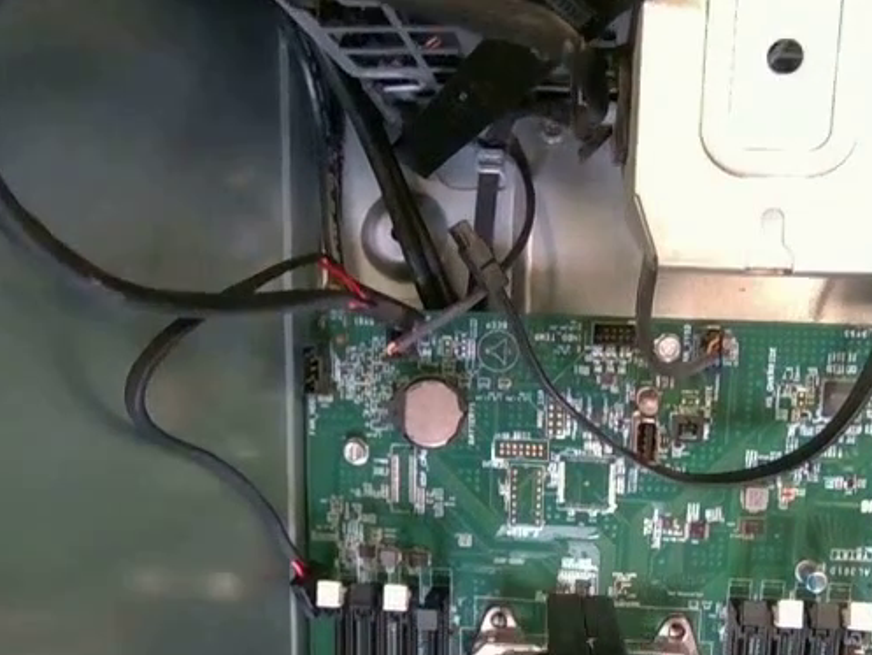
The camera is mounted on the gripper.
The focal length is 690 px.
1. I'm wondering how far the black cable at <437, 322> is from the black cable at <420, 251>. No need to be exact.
About 0.04 meters.
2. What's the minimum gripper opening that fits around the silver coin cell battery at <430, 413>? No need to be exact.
About 0.02 meters.
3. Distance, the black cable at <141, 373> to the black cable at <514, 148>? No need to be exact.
About 0.13 meters.
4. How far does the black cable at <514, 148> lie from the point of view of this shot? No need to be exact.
About 0.22 meters.
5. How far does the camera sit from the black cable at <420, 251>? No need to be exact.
About 0.21 meters.
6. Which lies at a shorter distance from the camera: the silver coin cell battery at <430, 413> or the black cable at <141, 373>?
The black cable.
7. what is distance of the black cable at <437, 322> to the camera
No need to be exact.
About 0.18 meters.
